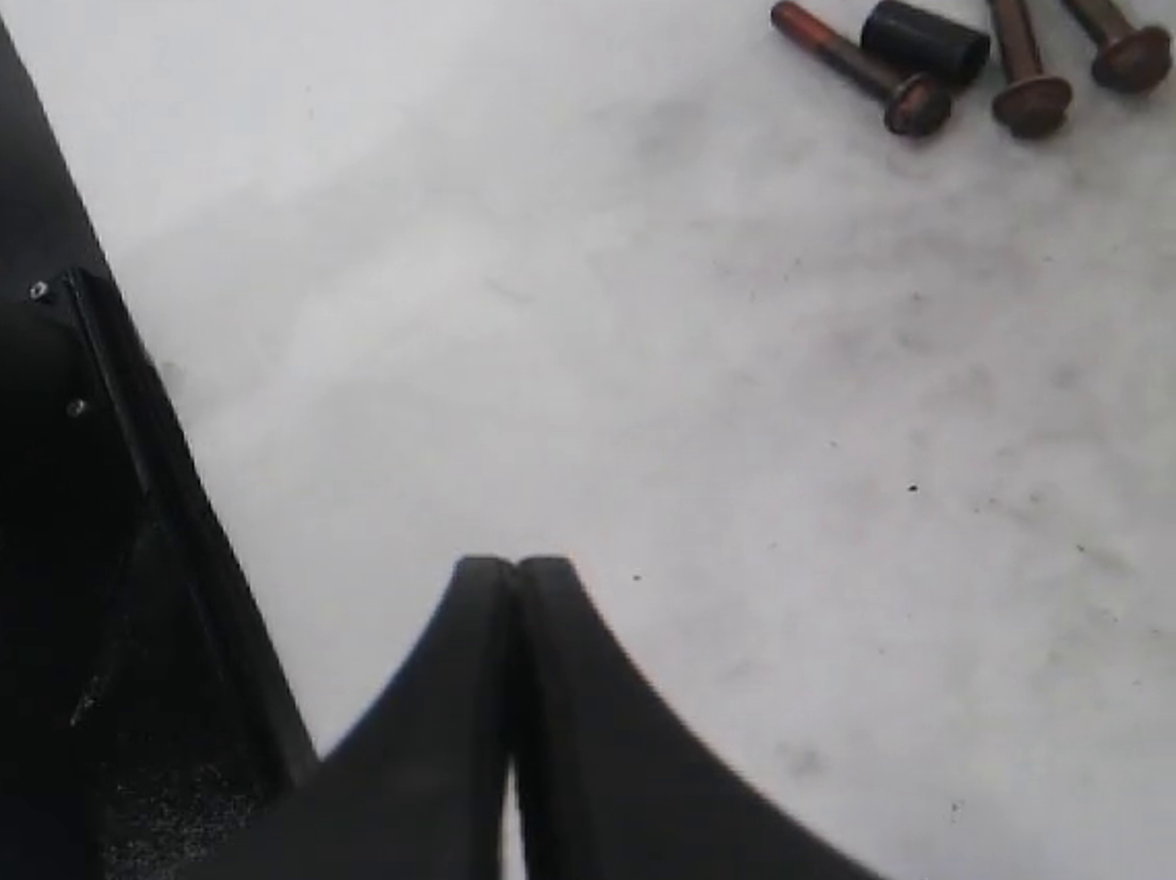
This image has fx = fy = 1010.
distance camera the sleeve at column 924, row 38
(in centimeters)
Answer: 30.4 centimeters.
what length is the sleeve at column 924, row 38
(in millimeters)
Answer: 38 millimeters.
